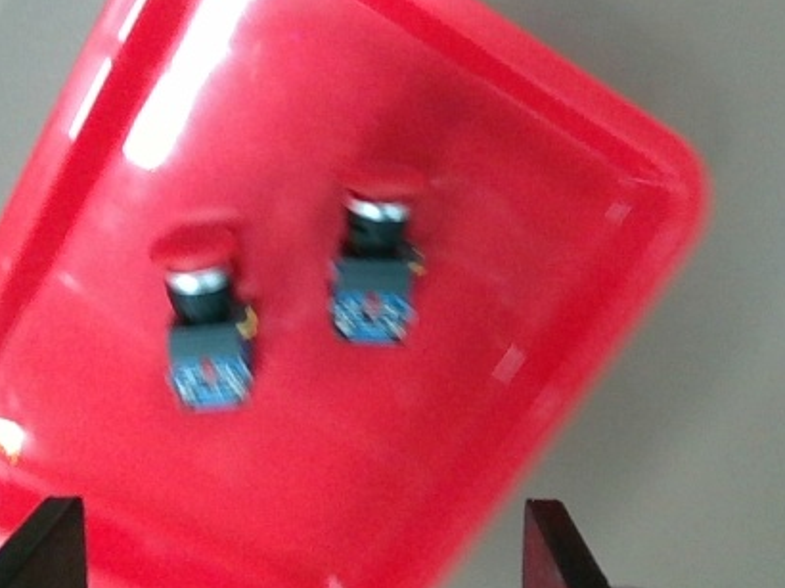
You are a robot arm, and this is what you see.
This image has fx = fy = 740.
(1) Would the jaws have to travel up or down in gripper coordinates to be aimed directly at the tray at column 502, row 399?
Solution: down
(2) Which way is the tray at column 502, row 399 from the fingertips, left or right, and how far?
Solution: right by 0.084 metres
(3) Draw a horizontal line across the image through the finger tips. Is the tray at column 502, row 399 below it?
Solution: no
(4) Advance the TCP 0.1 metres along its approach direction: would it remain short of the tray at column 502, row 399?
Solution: yes
